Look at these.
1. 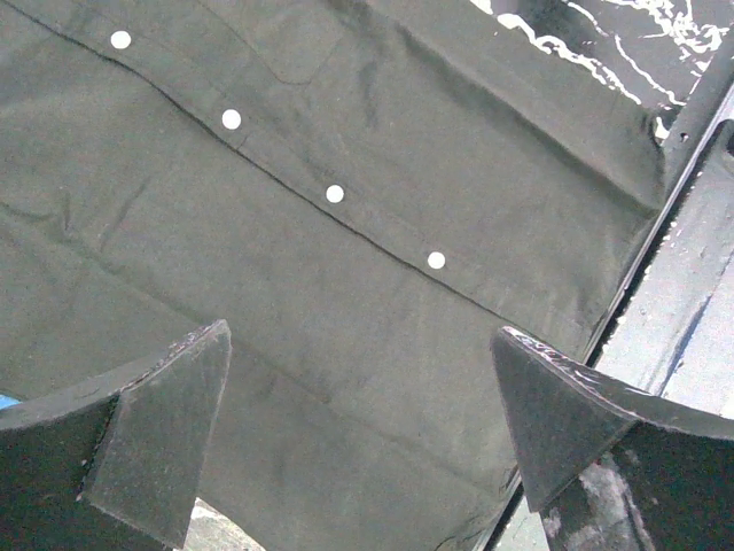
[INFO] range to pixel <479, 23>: 36 cm
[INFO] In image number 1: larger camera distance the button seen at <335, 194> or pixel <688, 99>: pixel <688, 99>
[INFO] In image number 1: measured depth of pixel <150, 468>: 10 cm
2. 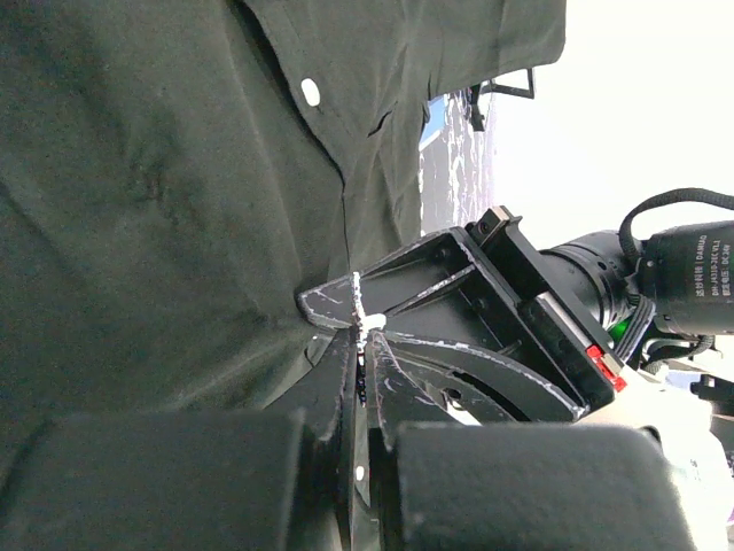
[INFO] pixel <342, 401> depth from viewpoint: 9 cm
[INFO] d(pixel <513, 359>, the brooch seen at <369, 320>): 8 cm
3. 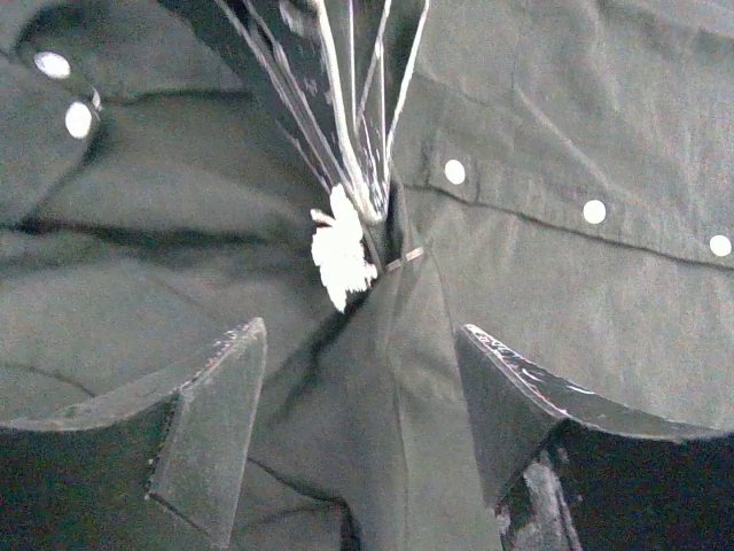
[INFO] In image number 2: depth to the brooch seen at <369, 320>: 14 cm
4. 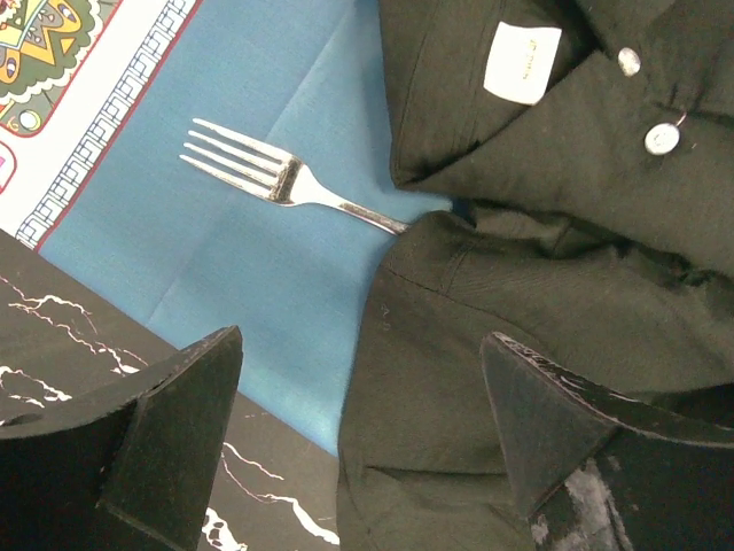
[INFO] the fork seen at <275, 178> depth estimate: 23 cm
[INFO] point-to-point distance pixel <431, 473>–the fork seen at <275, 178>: 18 cm
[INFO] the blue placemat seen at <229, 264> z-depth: 24 cm
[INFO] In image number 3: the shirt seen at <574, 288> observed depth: 25 cm
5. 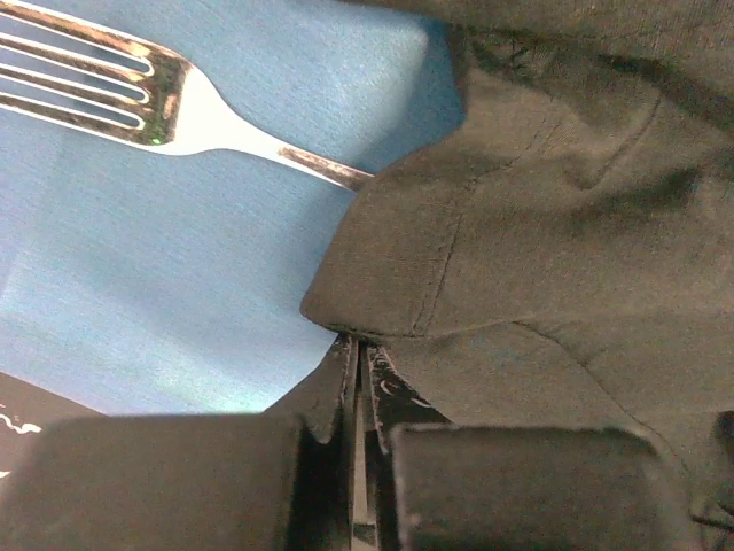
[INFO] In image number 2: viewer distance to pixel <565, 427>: 3 cm
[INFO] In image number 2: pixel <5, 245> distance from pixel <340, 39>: 20 cm
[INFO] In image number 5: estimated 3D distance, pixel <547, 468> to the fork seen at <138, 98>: 13 cm
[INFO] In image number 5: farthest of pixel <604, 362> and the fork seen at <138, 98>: pixel <604, 362>
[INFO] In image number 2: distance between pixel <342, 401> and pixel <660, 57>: 84 cm
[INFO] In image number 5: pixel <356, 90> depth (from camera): 12 cm
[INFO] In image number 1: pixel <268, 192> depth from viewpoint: 31 cm
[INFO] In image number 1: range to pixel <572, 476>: 10 cm
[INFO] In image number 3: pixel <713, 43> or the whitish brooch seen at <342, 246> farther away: pixel <713, 43>
